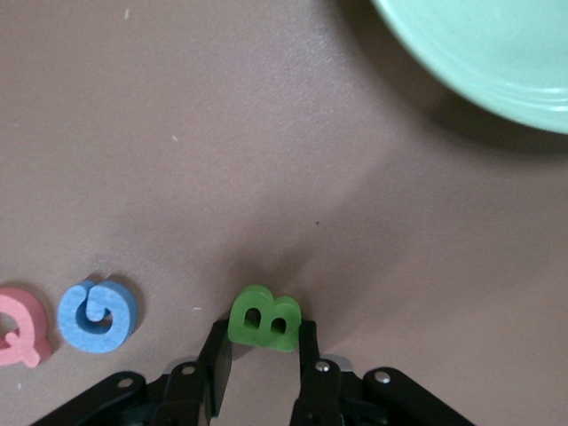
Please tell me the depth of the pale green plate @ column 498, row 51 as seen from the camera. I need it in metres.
0.137

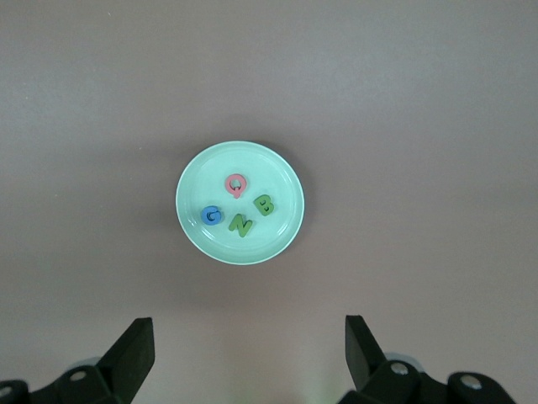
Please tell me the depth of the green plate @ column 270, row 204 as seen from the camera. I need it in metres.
0.515

